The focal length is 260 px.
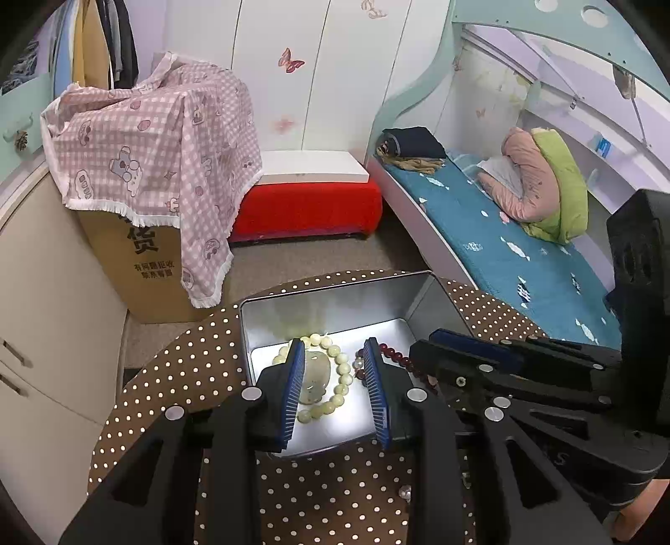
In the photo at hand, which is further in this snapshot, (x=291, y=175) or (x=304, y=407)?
(x=291, y=175)

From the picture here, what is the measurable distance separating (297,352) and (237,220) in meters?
1.112

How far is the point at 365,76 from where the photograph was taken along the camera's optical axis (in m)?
1.031

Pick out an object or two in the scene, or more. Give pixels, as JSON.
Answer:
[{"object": "pale bead bracelet", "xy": [331, 373]}]

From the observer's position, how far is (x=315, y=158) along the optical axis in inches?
48.11

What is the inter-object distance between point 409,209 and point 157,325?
3.969 feet

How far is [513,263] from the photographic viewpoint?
862 mm

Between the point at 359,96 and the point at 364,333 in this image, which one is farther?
the point at 359,96

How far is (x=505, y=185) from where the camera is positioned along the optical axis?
115.1cm

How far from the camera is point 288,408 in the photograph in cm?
8.0

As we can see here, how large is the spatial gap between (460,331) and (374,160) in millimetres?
1366

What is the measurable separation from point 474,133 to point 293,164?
1.267 meters

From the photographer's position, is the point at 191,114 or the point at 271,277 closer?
the point at 191,114

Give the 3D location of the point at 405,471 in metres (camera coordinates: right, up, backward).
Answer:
(0.051, -0.141, -0.150)

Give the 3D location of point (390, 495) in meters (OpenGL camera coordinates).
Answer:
(0.039, -0.154, -0.136)

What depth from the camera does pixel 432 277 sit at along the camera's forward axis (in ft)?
0.628

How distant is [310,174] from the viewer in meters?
1.100

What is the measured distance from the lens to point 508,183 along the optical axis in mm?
1136
